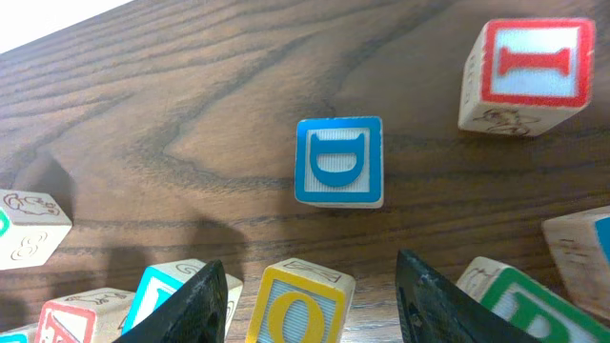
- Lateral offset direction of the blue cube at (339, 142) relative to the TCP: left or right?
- Right, that's it.
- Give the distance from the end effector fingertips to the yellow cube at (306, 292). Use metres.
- The gap is 0.009 m.
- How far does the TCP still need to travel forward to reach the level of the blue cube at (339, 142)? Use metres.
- Looks like 0.031 m.
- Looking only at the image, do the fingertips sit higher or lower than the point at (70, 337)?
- The fingertips are higher in the image.
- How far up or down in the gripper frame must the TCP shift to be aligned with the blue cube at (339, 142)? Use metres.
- It's 0.035 m up.
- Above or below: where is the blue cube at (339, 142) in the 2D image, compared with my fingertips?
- In the 2D image, the blue cube at (339, 142) is above the fingertips.
